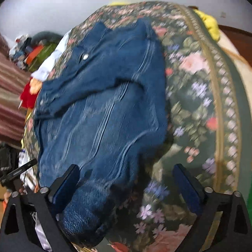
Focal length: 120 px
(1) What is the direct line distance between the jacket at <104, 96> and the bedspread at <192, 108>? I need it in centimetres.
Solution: The distance is about 15.8cm.
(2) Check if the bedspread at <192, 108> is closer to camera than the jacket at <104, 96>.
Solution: yes
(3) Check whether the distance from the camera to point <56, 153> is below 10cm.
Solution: no
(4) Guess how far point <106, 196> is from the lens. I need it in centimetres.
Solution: About 9.9cm from the camera.
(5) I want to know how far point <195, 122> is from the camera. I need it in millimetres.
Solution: Maybe 145mm.
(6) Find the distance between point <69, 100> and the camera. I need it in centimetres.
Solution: Roughly 30.2cm from the viewpoint.
